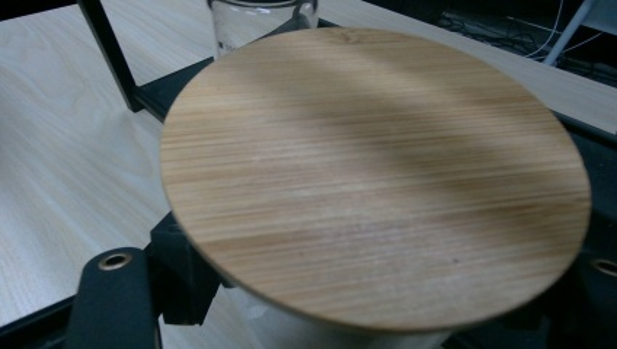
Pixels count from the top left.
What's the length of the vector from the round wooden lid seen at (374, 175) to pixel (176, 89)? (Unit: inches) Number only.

8.6

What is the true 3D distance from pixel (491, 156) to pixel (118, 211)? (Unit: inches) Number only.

7.3

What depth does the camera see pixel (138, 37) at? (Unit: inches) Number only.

12.7

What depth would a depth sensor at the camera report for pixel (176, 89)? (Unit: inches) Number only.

9.5

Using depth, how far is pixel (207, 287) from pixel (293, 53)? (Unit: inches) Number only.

2.7

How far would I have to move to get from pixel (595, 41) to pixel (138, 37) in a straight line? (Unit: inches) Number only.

82.2

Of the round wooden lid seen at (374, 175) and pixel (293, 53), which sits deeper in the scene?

pixel (293, 53)

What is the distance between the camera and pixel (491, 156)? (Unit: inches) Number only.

2.8

